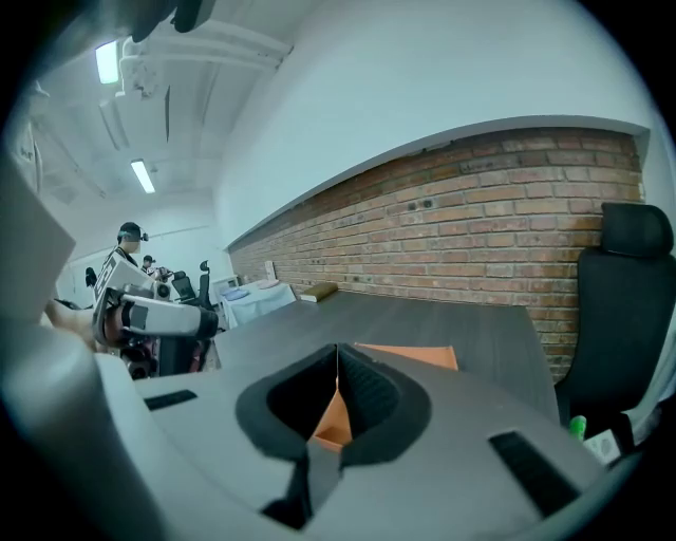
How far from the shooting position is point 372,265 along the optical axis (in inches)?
34.23

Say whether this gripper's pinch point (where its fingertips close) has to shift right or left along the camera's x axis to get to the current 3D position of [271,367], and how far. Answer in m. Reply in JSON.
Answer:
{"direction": "left", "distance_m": 0.211}

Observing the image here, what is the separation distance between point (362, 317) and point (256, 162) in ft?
5.410

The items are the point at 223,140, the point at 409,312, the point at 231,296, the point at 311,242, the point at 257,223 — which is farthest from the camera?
the point at 223,140

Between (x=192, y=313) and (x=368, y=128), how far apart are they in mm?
815

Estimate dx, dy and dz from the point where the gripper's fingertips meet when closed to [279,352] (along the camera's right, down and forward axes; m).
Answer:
(-0.210, 0.262, 0.426)

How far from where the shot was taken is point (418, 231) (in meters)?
0.660

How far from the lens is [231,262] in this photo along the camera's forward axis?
3.546 m

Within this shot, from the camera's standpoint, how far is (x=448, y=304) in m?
0.602

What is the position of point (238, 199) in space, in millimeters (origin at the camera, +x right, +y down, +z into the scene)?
(-1322, -908, 1822)

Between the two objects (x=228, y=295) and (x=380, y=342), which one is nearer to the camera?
(x=380, y=342)

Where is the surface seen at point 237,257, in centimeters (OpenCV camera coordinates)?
(-211.0, -21.5, 301.7)

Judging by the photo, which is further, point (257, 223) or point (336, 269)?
point (257, 223)

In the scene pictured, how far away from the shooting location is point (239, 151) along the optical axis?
1562 millimetres

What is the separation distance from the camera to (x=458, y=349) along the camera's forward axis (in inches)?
14.41

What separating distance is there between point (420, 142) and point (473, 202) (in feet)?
0.992

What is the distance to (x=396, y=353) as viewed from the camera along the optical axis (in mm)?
337

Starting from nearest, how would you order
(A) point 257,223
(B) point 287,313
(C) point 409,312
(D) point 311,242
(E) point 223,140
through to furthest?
(C) point 409,312 < (B) point 287,313 < (D) point 311,242 < (A) point 257,223 < (E) point 223,140

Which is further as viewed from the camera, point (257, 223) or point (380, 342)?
point (257, 223)

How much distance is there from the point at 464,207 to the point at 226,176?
309.1 cm

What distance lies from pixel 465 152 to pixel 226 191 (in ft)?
10.046

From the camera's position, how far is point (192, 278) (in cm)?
298.6

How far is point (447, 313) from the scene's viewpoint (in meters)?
0.550

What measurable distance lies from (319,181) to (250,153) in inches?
47.08

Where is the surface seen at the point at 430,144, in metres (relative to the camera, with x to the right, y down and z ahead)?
(0.352, -0.470, 0.467)

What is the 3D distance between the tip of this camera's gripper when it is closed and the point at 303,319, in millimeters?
713

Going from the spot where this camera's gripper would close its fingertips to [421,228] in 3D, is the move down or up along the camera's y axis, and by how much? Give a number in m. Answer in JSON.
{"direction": "up", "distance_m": 0.224}
